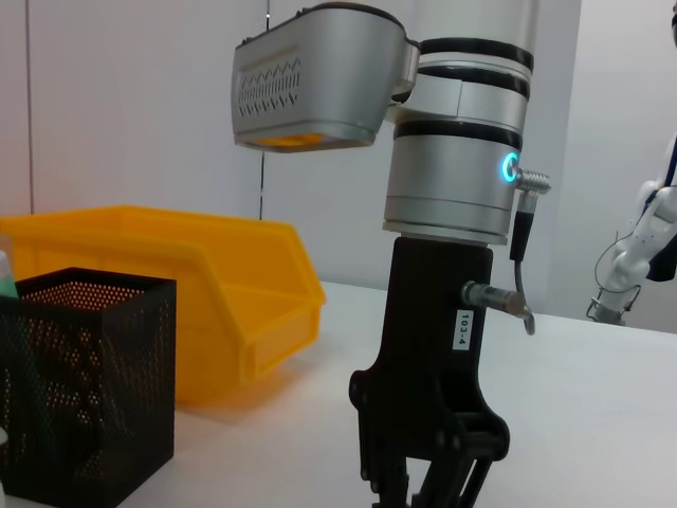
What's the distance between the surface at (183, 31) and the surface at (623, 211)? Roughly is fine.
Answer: 184 centimetres
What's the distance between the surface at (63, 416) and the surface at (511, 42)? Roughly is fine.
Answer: 26 centimetres
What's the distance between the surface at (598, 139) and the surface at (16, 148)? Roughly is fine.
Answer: 198 centimetres
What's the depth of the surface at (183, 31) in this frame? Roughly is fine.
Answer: 70 centimetres
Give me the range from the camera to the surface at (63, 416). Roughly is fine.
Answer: 31 centimetres
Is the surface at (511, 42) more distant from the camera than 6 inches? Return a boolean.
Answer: True
